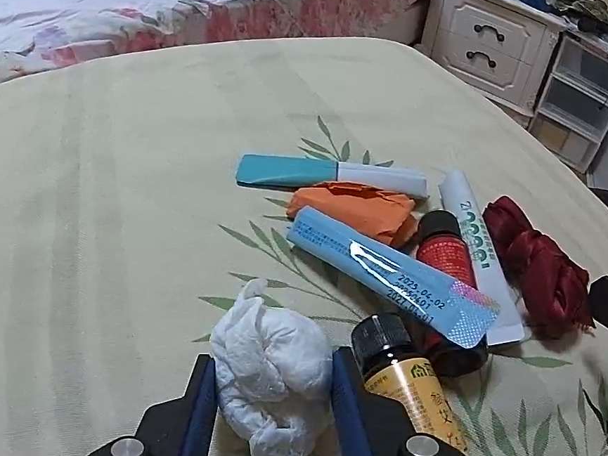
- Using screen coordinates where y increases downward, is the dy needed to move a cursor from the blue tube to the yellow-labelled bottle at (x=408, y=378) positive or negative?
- Positive.
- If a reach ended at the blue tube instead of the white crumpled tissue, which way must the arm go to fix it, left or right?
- Left.
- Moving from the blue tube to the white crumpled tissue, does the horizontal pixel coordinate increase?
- No.
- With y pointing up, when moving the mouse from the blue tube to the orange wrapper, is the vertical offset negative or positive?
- Positive.
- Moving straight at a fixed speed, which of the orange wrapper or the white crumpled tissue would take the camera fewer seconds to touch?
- The white crumpled tissue.
